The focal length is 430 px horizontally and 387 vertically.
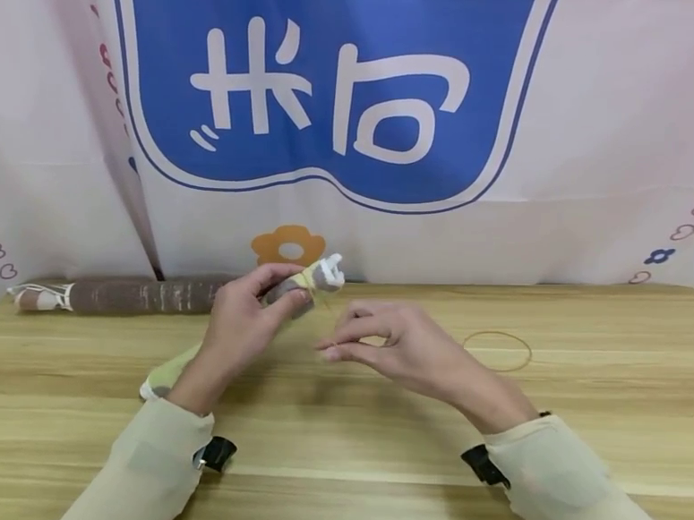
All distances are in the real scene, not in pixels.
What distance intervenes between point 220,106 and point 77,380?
1.294 feet

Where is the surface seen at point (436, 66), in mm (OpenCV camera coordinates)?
(79, -194, 401)

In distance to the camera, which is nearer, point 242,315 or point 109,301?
point 242,315

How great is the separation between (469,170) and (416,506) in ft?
1.197

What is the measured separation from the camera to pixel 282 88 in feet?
1.430

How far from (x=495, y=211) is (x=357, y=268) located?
20.2 centimetres

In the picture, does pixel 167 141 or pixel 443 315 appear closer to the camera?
pixel 167 141

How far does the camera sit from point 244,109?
0.431 meters

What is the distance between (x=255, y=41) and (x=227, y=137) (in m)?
0.106

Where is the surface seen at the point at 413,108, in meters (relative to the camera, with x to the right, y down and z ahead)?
(0.061, -0.160, 0.418)

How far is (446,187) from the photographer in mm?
491

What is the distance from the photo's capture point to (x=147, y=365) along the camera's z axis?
0.506 m

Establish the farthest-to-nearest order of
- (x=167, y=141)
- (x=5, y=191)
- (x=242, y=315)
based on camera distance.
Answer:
1. (x=5, y=191)
2. (x=167, y=141)
3. (x=242, y=315)

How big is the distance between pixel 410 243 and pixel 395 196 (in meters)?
0.088

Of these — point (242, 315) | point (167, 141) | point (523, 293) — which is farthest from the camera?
point (523, 293)

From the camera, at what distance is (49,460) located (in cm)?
40.3

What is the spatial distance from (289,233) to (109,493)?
0.372m

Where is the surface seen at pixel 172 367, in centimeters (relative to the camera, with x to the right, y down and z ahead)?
(-19.0, 13.2, 45.2)

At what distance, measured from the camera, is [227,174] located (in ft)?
1.598

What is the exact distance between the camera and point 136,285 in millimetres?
549

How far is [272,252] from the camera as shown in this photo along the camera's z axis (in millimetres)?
592

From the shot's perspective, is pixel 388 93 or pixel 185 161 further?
pixel 185 161

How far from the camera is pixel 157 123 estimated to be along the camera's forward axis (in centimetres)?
42.6
